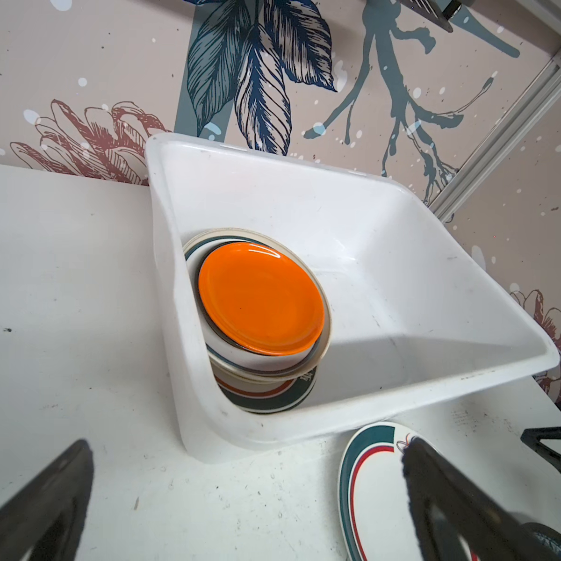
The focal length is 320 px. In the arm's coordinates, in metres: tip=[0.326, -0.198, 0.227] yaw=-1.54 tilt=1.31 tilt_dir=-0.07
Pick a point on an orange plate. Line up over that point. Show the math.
Orange plate: pixel (262, 298)
Where the gripper would land: below the picture
Offset right in the picture: about 0.081 m
Offset up in the picture: about 0.217 m
Picture right, in the arm's axes = (cos(yaw), sin(yaw)) = (cos(-1.54), sin(-1.54)) = (0.031, -1.000)
Picture up, in the arm's axes = (-sin(yaw), cos(yaw)) = (1.000, 0.031)
Move = offset right * picture right + offset up * picture up = 0.081 * (0.031, -1.000) + 0.217 * (1.000, 0.031) = (0.220, -0.074) m
Target = tip + move = (0.326, -0.198) + (0.220, -0.074) = (0.546, -0.272) m
Distance to move = sqrt(0.220^2 + (-0.074)^2) = 0.232 m
Lined up to begin with (within 0.02 m)? 0.232 >= 0.02, so no
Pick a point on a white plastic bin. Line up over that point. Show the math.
White plastic bin: pixel (334, 204)
Where the gripper would land: below the picture
Offset right in the picture: about 0.190 m
Offset up in the picture: about 0.391 m
Picture right, in the arm's axes = (cos(yaw), sin(yaw)) = (cos(-1.54), sin(-1.54)) = (0.031, -1.000)
Picture up, in the arm's axes = (-sin(yaw), cos(yaw)) = (1.000, 0.031)
Move = offset right * picture right + offset up * picture up = 0.190 * (0.031, -1.000) + 0.391 * (1.000, 0.031) = (0.397, -0.178) m
Target = tip + move = (0.326, -0.198) + (0.397, -0.178) = (0.723, -0.376) m
Distance to move = sqrt(0.397^2 + (-0.178)^2) = 0.435 m
Lined up to begin with (within 0.02 m)? 0.435 >= 0.02, so no
